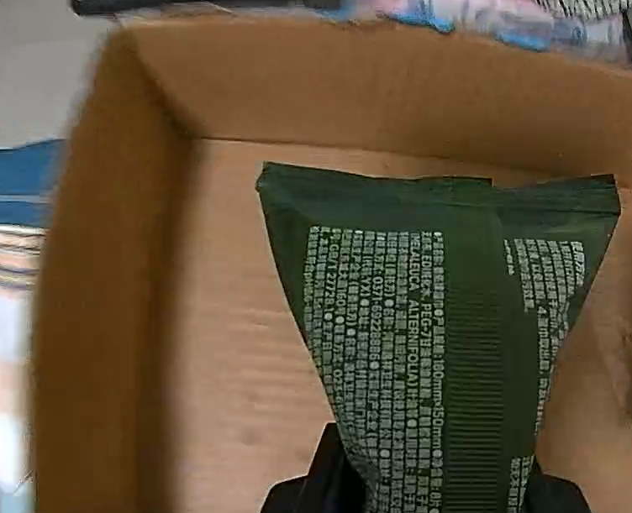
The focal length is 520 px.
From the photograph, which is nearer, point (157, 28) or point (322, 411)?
point (157, 28)

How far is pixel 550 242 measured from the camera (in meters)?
0.09

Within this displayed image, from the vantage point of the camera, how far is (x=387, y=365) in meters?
0.09

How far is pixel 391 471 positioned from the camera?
8.1 cm

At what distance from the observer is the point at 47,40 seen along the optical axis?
1176mm

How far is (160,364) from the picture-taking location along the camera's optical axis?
9.92 inches

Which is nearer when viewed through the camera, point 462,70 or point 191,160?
point 462,70

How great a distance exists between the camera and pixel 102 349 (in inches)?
8.06

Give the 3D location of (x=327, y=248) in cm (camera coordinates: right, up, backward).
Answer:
(0.2, 0.1, -9.4)

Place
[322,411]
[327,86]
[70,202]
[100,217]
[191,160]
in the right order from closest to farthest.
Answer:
[70,202] → [100,217] → [327,86] → [322,411] → [191,160]

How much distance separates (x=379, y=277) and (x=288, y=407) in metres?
0.17

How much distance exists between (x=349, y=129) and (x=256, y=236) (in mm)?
71

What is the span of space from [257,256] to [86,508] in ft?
0.48

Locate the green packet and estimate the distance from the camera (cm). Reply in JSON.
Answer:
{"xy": [442, 369], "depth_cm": 8.3}

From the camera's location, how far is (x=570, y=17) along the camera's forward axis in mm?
738

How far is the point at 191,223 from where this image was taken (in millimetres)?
268

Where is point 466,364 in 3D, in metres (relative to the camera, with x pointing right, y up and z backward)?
(0.025, -0.018, -0.082)

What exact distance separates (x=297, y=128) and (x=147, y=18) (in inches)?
3.95
